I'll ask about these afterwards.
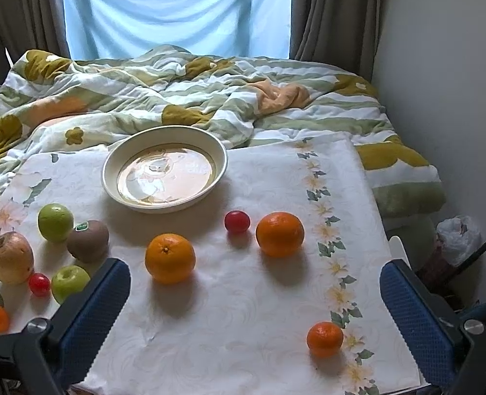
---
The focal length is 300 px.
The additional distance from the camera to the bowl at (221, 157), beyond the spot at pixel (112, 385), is 8.8 inches.
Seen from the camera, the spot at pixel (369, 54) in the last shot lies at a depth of 50.6 inches.
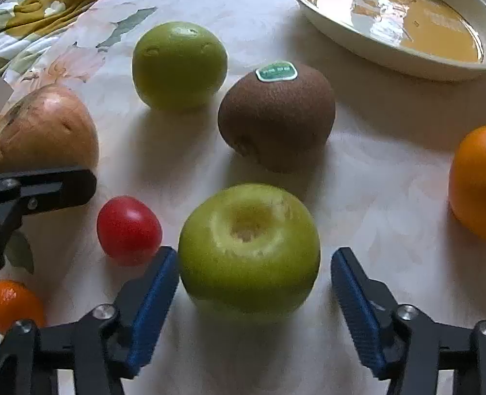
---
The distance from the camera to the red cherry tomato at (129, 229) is 4.7 inches.
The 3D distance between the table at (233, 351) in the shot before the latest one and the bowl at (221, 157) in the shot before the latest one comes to 11.4 inches.
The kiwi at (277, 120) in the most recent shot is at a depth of 4.7 inches.
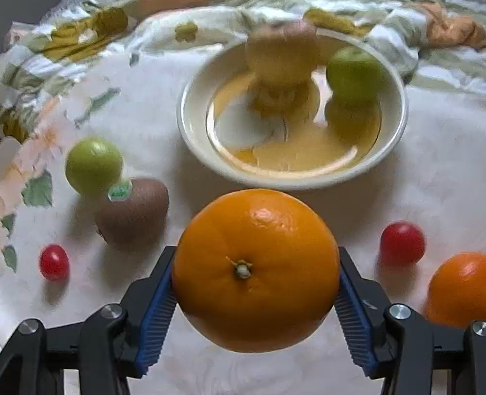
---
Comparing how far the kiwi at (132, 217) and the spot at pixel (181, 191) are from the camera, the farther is the spot at pixel (181, 191).
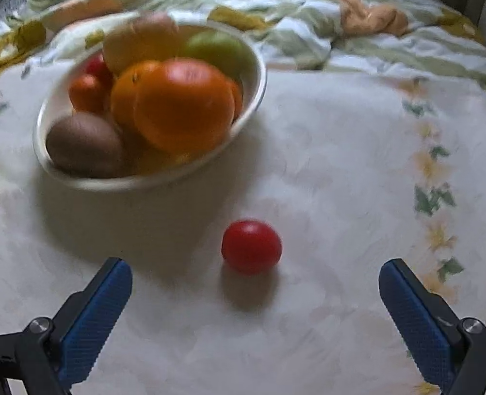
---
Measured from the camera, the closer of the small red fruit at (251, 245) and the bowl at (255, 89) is the small red fruit.
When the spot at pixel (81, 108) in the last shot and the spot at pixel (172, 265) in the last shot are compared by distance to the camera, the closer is the spot at pixel (172, 265) in the last shot.
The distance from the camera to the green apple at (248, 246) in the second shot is 3.5 inches.
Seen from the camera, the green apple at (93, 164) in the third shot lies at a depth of 8.9 inches.
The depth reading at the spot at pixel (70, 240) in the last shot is 7.3 inches.
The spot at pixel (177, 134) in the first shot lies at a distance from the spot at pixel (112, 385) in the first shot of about 16.2 inches.
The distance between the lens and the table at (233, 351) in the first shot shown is 11.1 inches.
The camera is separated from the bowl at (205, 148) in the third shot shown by 9.2 inches.
